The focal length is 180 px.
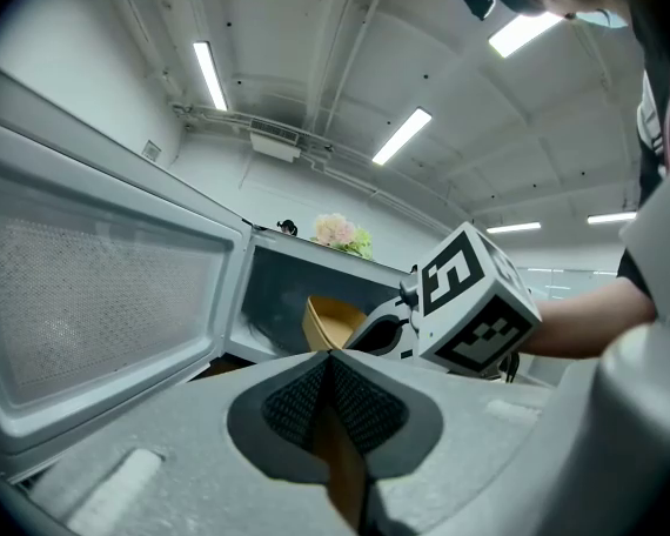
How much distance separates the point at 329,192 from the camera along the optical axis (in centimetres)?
363.6

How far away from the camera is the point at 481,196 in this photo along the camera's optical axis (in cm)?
342.5

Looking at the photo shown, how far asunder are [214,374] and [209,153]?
4.643m

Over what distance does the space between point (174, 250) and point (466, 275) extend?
9.68 inches

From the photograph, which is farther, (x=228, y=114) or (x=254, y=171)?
(x=254, y=171)

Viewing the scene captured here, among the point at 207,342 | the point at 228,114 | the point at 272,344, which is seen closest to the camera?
the point at 207,342

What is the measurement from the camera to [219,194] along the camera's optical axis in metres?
3.133

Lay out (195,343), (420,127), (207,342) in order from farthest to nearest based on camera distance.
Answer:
(420,127) > (207,342) > (195,343)

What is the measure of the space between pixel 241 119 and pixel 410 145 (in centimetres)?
324.4

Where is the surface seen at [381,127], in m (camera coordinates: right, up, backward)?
(0.837, 2.504, -2.607)

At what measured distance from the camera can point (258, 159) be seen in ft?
10.759

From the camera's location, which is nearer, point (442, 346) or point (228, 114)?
point (442, 346)

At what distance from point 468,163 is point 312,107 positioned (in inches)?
121.87

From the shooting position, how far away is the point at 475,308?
0.077m

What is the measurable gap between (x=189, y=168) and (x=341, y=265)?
4.645 metres

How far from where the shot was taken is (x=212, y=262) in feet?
0.685

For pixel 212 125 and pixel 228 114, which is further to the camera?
pixel 212 125

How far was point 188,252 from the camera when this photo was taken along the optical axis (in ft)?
0.531

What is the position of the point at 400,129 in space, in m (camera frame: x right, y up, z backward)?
(0.821, 1.723, -1.801)

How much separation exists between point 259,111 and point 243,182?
4.832 feet

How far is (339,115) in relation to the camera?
8.379 feet

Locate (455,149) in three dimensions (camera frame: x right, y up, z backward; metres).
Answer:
(2.236, 2.171, -2.536)

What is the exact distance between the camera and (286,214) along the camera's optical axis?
137.13 inches
